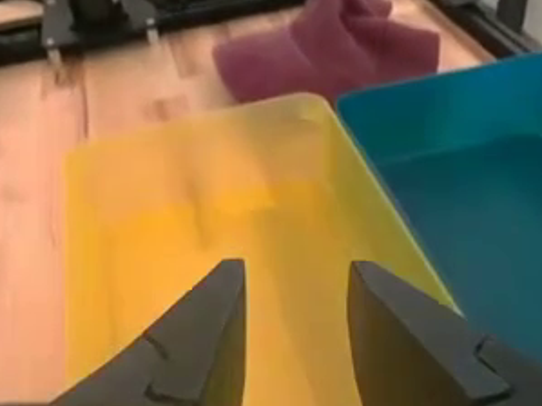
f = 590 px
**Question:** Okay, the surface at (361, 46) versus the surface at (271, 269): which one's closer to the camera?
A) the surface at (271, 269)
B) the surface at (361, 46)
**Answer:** A

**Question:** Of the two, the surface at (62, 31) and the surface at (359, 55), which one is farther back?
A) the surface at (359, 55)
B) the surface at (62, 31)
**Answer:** B

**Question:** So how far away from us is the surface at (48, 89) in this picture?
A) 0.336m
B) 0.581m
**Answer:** B

